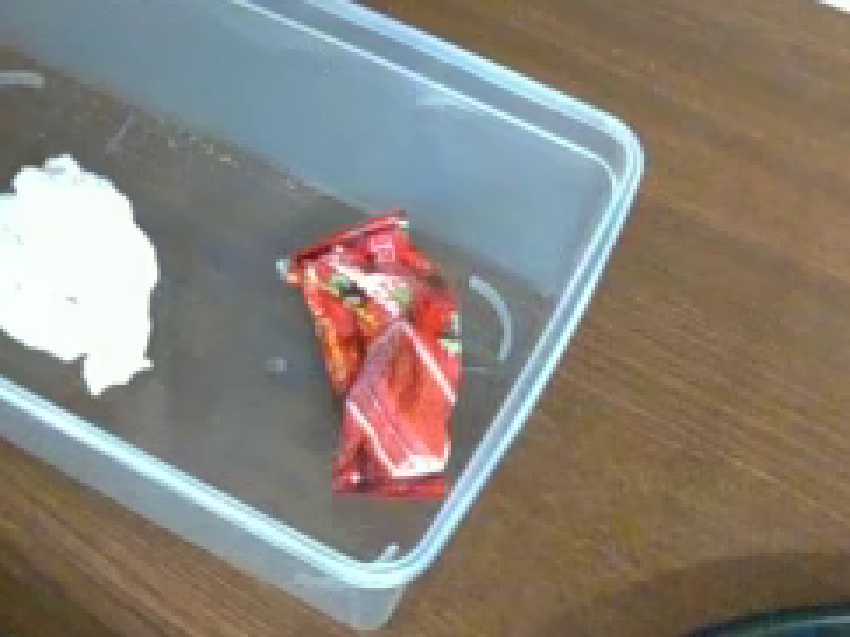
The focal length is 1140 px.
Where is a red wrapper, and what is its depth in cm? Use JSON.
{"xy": [376, 292], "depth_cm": 42.8}
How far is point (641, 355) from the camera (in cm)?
45.7
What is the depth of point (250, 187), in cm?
48.5
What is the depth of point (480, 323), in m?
0.456
